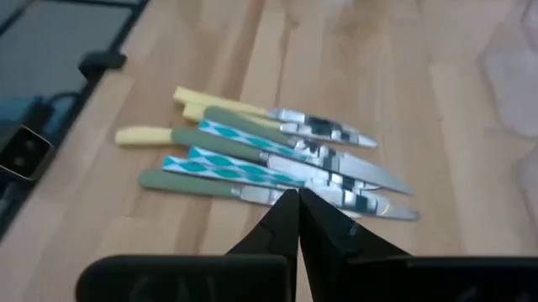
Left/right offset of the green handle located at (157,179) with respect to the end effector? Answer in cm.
left by 12.7 cm
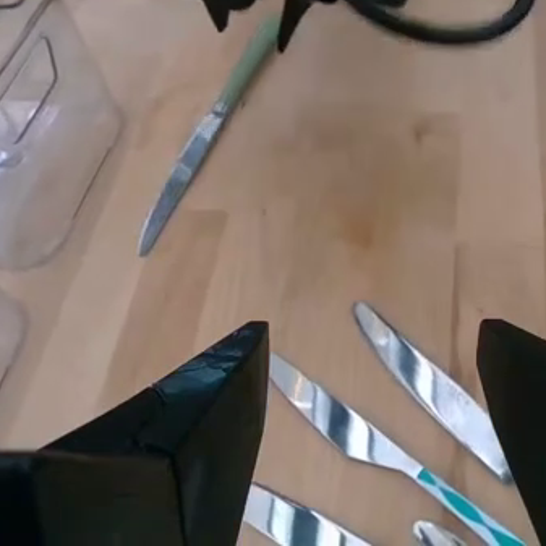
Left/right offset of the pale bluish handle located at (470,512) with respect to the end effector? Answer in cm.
right by 5.2 cm
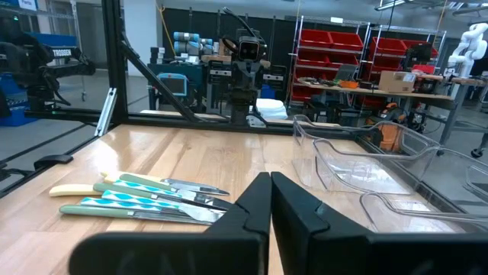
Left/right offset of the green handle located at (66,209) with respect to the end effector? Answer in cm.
left by 26.7 cm
